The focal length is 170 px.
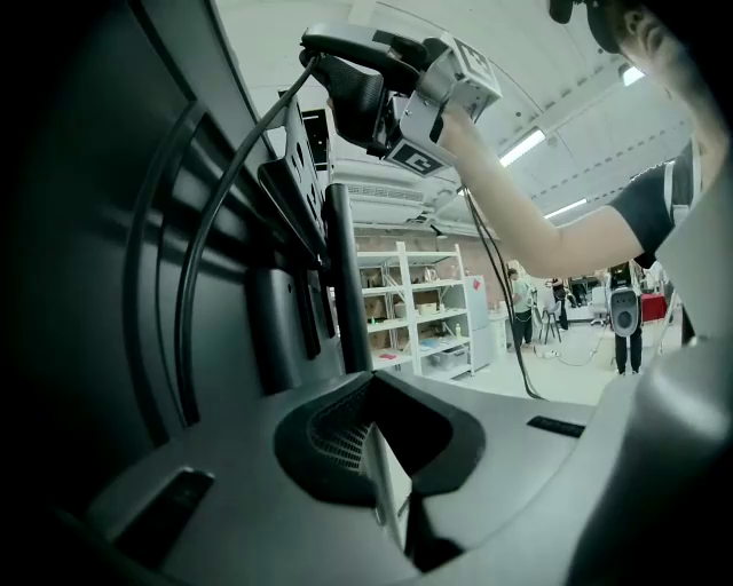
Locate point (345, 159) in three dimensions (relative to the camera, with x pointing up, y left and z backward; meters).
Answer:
(1.450, 0.262, -1.652)

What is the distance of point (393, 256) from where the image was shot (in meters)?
2.146

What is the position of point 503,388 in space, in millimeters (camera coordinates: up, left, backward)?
(-1343, -1823, -1818)

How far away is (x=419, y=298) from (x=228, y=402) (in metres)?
2.966

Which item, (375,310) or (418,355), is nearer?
(418,355)

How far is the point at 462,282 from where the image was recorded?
7.853 feet

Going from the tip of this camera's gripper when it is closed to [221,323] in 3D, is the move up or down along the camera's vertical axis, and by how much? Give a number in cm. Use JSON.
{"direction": "up", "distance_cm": 2.5}

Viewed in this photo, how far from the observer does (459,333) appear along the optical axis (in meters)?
2.417

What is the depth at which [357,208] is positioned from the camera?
2.229 m

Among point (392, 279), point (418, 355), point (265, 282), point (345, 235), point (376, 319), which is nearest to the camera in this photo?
point (265, 282)

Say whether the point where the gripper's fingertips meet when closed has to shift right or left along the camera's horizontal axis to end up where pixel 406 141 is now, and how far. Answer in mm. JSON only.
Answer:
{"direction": "right", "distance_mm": 23}

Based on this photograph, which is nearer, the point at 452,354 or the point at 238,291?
the point at 238,291

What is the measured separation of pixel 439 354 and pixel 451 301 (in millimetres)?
932

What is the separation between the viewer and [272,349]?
0.173 metres

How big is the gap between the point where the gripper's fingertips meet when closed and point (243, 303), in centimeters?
15.3

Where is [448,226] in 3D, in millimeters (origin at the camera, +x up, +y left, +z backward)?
(1205, -1491, -2988)

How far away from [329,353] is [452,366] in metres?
2.435

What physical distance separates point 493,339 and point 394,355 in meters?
2.058

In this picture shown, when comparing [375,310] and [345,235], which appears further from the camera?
[375,310]

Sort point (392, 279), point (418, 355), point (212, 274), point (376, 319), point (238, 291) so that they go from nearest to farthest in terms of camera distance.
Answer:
point (212, 274) → point (238, 291) → point (418, 355) → point (376, 319) → point (392, 279)

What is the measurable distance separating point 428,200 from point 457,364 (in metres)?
2.648

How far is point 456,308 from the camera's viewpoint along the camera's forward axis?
261.6 cm

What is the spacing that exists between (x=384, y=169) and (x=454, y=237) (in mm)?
2171

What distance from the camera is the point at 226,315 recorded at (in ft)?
0.419

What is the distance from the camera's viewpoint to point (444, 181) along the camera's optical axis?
214.7cm

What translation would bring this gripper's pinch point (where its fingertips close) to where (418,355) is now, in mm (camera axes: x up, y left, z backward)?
(-743, -594, -1878)

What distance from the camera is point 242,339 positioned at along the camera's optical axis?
144 mm
